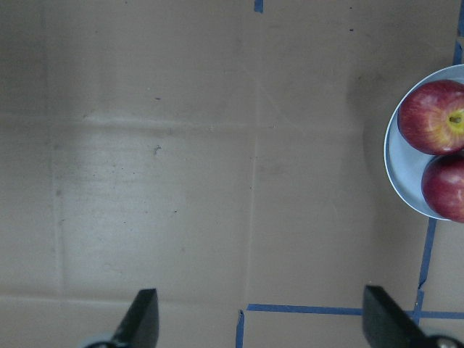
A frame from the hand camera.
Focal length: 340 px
Would you need to slide right to line up with the apple at [431, 112]?
Yes.
How much farther forward along the gripper's pointing direction is the apple at [431, 112] than the fingertips? Tell me briefly.
Roughly 186 mm.
Is the apple at [431, 112] higher or lower than the gripper's aim point in the wrist camera, and by what distance? Tell me briefly.
Should be 103 mm up.
